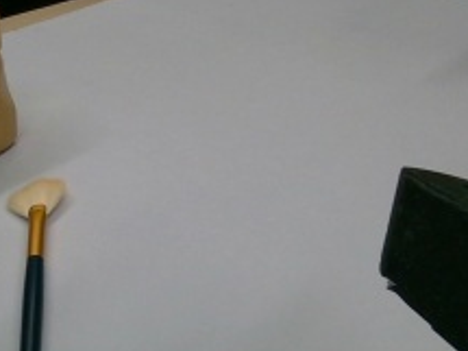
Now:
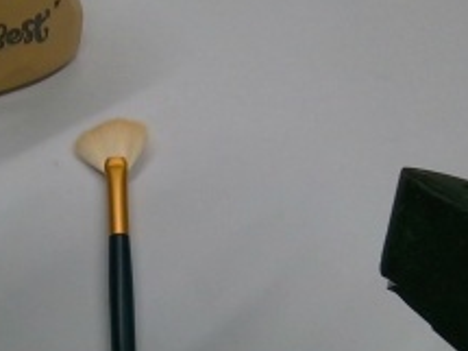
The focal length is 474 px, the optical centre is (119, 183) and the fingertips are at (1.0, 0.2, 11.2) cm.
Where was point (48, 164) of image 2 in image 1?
out of view
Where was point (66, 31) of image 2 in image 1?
[0, 120]
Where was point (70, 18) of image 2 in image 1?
[3, 111]
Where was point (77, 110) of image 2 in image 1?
[12, 179]
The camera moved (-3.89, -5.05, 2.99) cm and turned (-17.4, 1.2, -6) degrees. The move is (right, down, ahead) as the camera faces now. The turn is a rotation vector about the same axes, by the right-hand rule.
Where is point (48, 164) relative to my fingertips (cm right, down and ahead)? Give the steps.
In image 1: out of view, so can't triangulate
Estimated depth ≈ 18.4 cm
Right of the camera = (x - centre x) · depth / focal length = (48 - 119) · 18.4 / 474 = -2.8 cm
Down from the camera = (y - centre y) · depth / focal length = (164 - 183) · 18.4 / 474 = -0.7 cm
Offset = (right, down, depth) - fingertips = (-2.8, -0.7, 18.4) - (1.0, 0.2, 11.2) = (-3.8, -0.9, 7.2) cm
Is that point where the fingertips would close? no
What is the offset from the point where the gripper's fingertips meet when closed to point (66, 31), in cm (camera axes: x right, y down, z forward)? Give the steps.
In image 1: (0, 120)
Lens distortion: small
Without the rotation = (0, 120) rotated by (17.4, -1.2, 6) degrees = (-7, -53)
Disparity in y = -53 - 31 = -84 px
Pixels from centre = -53 - 183 = -236 px
Depth = (focal length · move down - pixels from centre · move ahead) / disparity = (474 · (-5.05) - (-236) · 2.99) / (-84) = (-2393.7 - (-705.64)) / (-84) = -1688.06 / (-84) = 20.1 cm
Right of the camera = (x - centre x) · depth / focal length = (66 - 119) · 20.1 / 474 = -2.2 cm
Down from the camera = (y - centre y) · depth / focal length = (31 - 183) · 20.1 / 474 = -6.4 cm
Offset = (right, down, depth) - fingertips = (-2.2, -6.4, 20.1) - (1.0, 0.2, 11.2) = (-3.2, -6.6, 8.9) cm
Is that point where the fingertips would close? no
